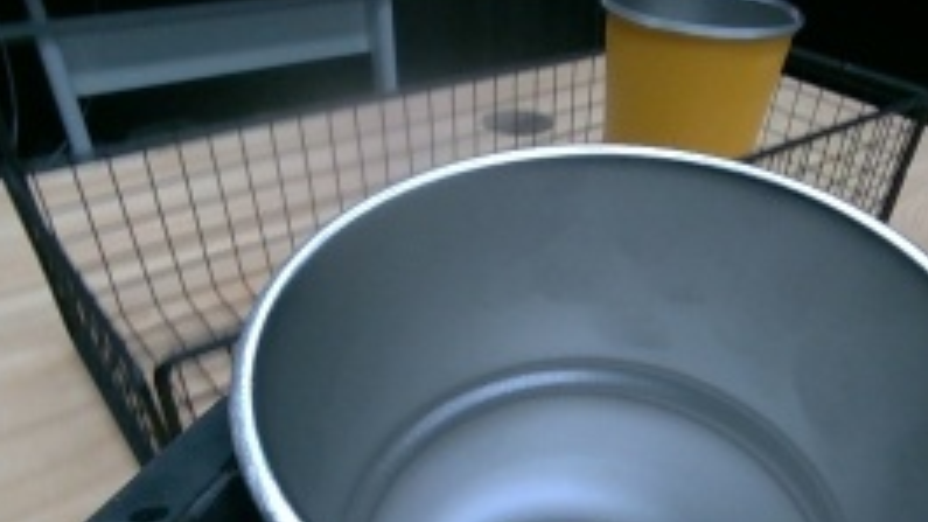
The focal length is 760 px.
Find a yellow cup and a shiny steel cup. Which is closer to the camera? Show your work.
Yellow cup: at (698, 33), depth: about 28.9 cm
Shiny steel cup: at (632, 415), depth: about 12.4 cm
Compare the depths: 12.4 < 28.9
Closer to the camera: shiny steel cup
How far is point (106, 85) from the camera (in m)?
1.585
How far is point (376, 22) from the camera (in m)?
1.803
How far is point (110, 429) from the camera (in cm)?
27.3
